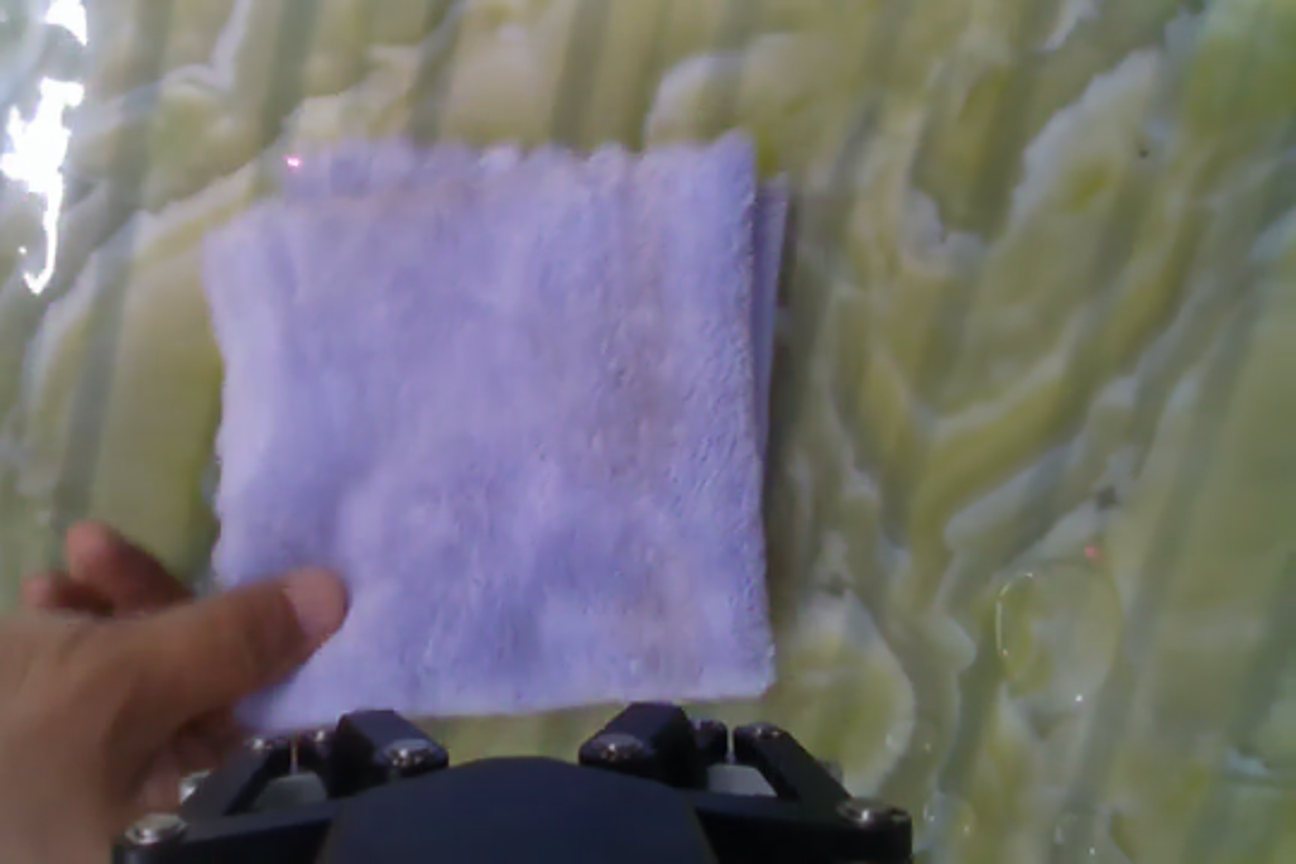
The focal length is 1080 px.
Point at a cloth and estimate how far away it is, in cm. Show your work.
Pixel: (493, 310)
Edge pixels: (491, 153), (510, 712)
Size in pixels = √((510 − 491)² + (712 − 153)²) = 559 px
Physical size ≈ 15.7 cm
Depth = focal length × physical size / size in pixels = 1080 × 15.7 / 559 = 30.3 cm
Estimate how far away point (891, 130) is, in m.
0.305
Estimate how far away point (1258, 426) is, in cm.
31.3
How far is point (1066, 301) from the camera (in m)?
0.310
